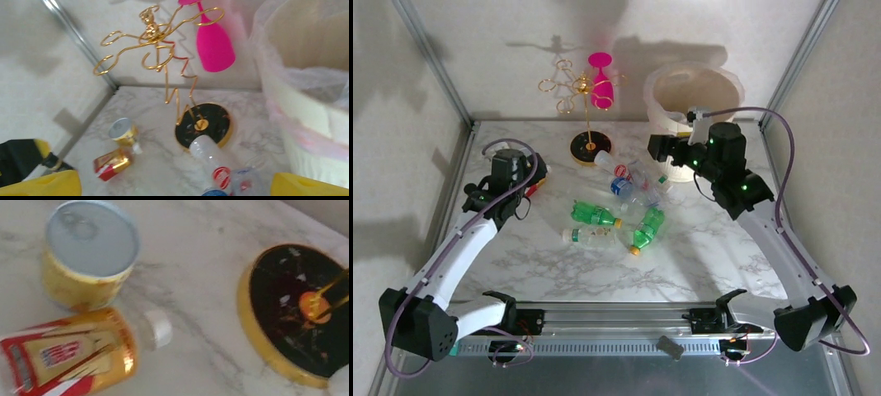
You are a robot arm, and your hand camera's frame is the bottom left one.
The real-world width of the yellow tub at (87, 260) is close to 7.1 cm.
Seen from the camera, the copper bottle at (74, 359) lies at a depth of 27.5 cm.
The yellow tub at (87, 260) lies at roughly 30.8 cm from the camera.
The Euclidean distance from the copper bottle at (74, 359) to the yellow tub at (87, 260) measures 7.9 cm.
